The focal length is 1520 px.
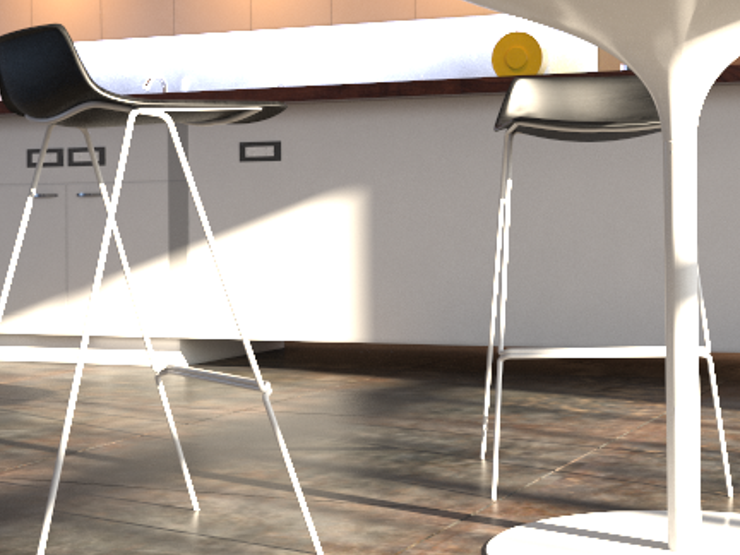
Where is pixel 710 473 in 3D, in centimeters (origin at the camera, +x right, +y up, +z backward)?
(69, -40, -310)

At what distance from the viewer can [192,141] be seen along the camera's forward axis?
531 cm

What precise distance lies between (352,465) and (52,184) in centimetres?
266

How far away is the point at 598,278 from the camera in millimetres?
4717

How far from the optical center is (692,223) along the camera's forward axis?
7.73 feet

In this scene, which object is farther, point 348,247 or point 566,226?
point 348,247

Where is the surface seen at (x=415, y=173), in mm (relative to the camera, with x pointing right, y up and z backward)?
(149, 341, -4959)

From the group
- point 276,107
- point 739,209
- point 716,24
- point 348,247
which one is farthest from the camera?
point 348,247

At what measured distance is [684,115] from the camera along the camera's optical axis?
234 centimetres

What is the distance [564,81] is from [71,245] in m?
2.76

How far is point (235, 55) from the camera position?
8523 millimetres

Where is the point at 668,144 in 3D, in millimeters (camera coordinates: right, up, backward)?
(467, 208, -2355)

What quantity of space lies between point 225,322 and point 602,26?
10.4 feet

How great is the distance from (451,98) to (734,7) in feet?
9.01

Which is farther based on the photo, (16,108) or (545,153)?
(545,153)

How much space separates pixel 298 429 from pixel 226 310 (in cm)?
151

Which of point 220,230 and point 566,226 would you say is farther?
point 220,230

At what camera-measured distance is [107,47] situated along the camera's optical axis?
887 centimetres

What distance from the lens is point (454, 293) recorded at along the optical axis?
194 inches

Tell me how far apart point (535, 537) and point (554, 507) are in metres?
0.28

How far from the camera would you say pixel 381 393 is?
456 centimetres

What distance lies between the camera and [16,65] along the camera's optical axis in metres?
2.39

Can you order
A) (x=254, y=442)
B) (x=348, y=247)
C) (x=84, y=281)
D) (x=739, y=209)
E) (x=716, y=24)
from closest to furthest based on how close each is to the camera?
(x=716, y=24) → (x=254, y=442) → (x=739, y=209) → (x=348, y=247) → (x=84, y=281)
